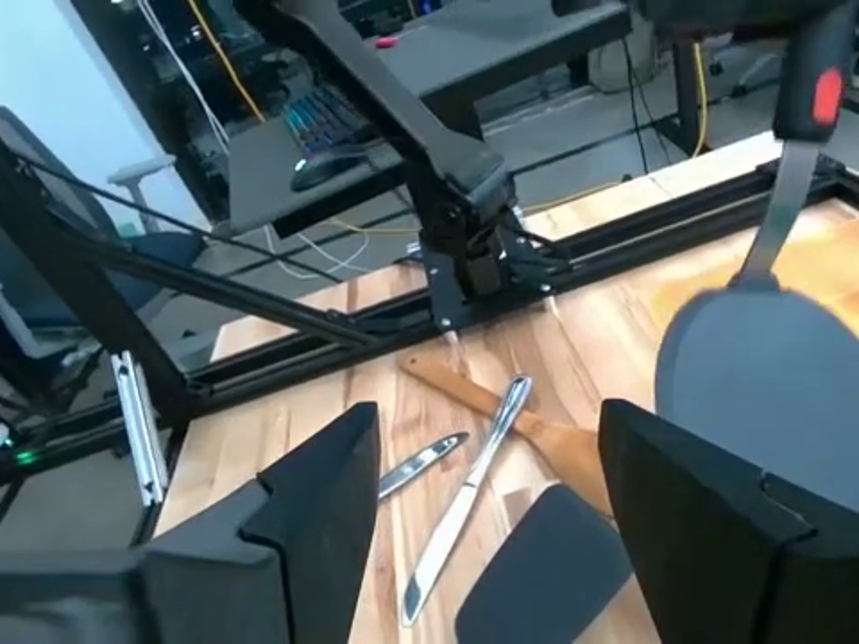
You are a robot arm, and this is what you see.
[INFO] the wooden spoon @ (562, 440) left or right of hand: Right
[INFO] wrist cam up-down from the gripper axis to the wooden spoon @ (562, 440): Down 7.5in
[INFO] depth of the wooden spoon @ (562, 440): 17.8in
